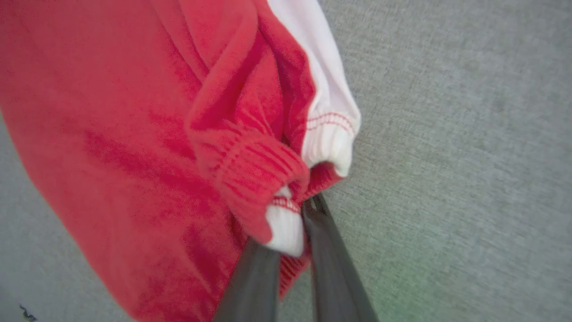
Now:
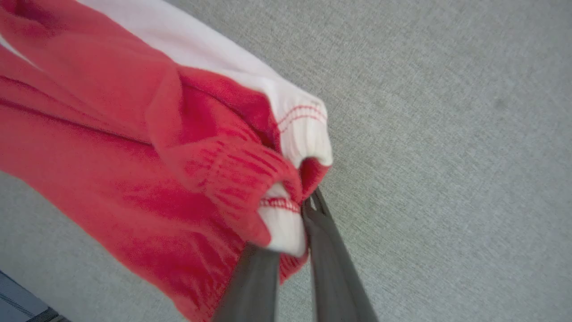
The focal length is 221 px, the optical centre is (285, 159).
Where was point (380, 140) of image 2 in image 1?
[486, 113]
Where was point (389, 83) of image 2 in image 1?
[475, 40]
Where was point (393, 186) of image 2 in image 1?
[525, 172]
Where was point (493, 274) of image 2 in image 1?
out of view
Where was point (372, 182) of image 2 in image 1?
[491, 172]
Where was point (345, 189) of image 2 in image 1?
[455, 190]
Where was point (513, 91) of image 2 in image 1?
out of view
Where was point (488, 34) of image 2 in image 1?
out of view
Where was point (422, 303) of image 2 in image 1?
out of view
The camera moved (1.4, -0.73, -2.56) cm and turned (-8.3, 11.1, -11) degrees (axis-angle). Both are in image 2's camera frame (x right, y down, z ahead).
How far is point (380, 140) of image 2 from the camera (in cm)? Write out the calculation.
Same point in image 1: (486, 113)
Lens distortion: too large to triangulate
Estimated depth ≈ 12.7 cm
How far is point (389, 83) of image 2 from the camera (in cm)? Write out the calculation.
Same point in image 1: (475, 40)
Lens distortion: too large to triangulate
Estimated depth ≈ 12.6 cm
